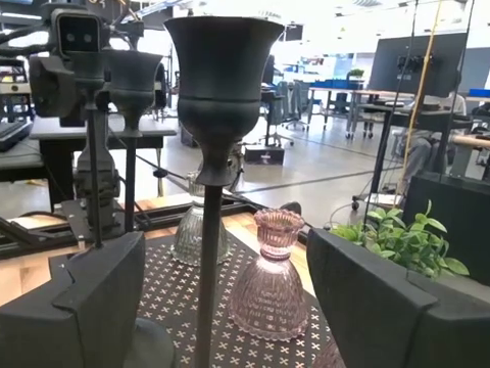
<question>How far apart are the jaw tips and the black stemmed holder located at 223,45? Roughly is fine. Tell me briefly.</question>
<answer>About 6 centimetres straight-line.</answer>
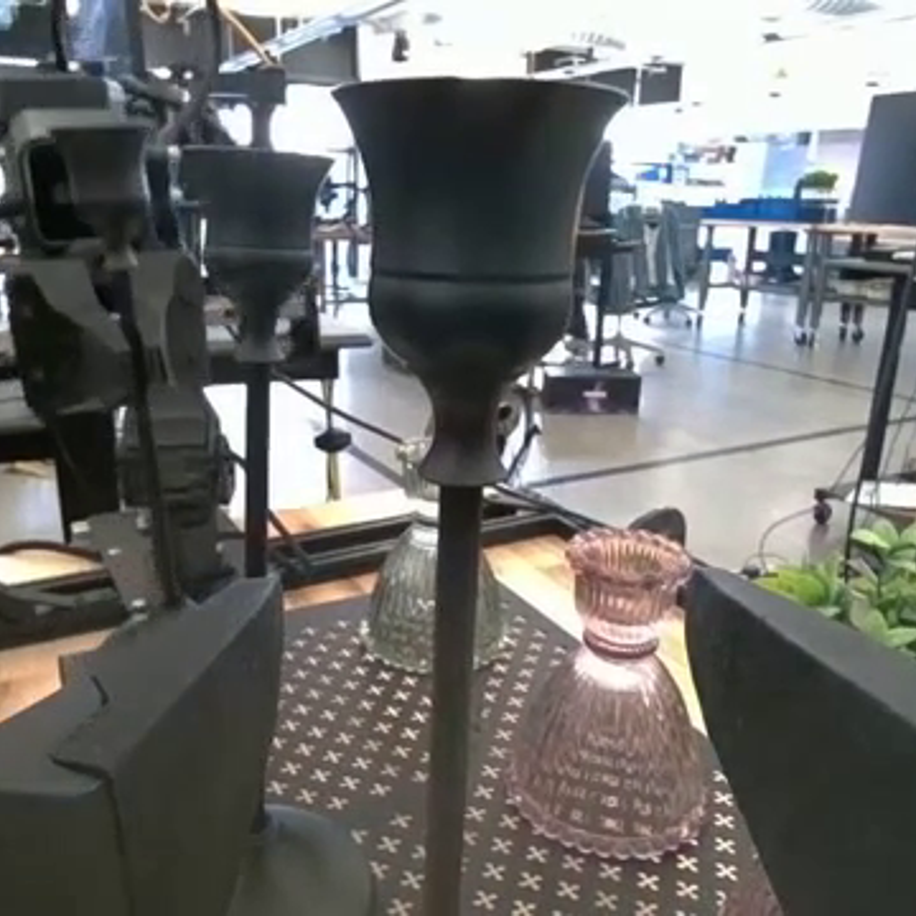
<question>How far apart are the jaw tips and the black stemmed holder located at 477,179? Roughly is fine. Tell me briefly.</question>
<answer>About 5 centimetres straight-line.</answer>
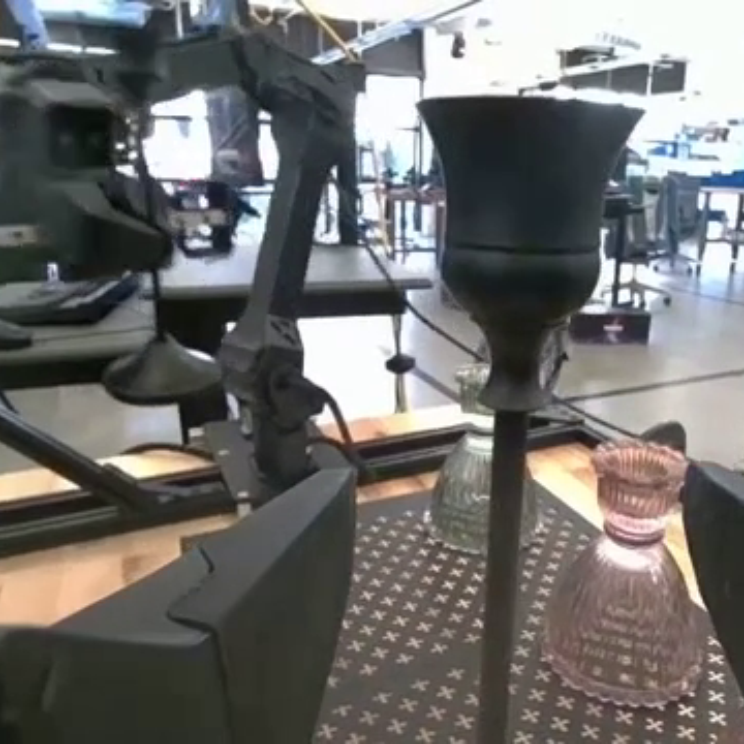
<question>How far apart are the jaw tips and the black stemmed holder located at 525,147? Roughly is fine. Tell me briefly.</question>
<answer>About 5 centimetres straight-line.</answer>
